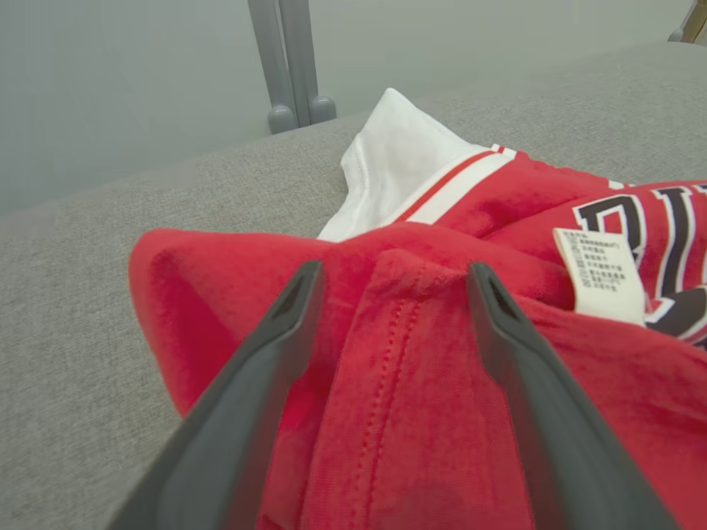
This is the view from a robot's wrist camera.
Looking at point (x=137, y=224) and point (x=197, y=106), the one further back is point (x=197, y=106).
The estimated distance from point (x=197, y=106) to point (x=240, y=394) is 0.514 metres.
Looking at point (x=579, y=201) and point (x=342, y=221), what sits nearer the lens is point (x=579, y=201).
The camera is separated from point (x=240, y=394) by 0.068 metres.
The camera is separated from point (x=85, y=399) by 0.145 metres.
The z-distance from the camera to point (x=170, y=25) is 0.400 metres.
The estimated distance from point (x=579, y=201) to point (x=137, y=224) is 0.225 metres.
